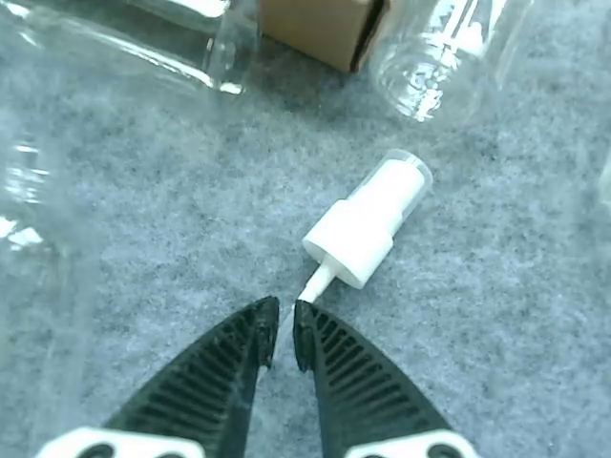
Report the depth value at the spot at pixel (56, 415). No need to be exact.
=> Roughly 5 inches.
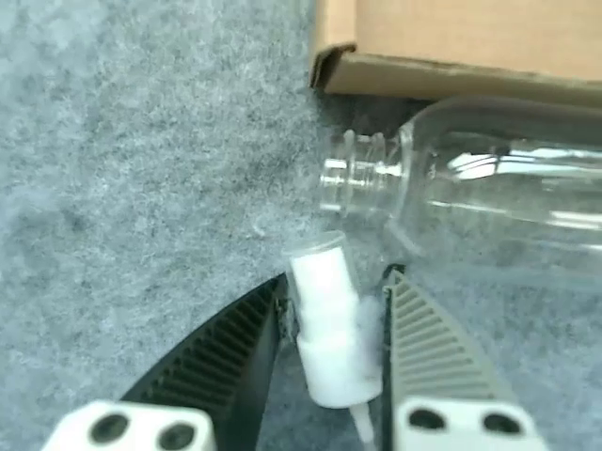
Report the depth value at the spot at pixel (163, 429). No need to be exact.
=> Roughly 3 inches.
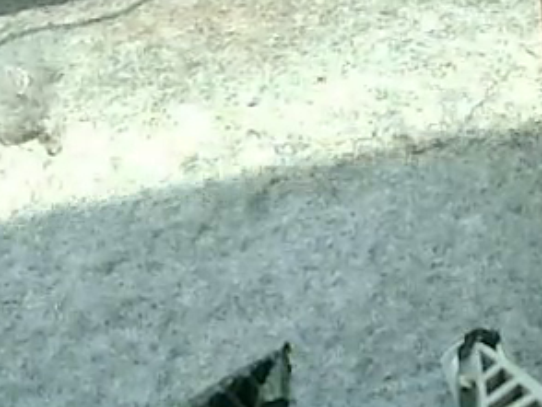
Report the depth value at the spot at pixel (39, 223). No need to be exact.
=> Roughly 11 inches.
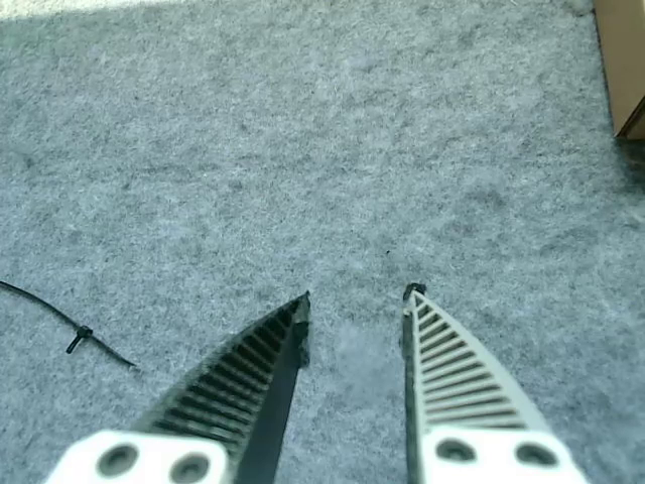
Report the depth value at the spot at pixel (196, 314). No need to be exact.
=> Roughly 8 inches.
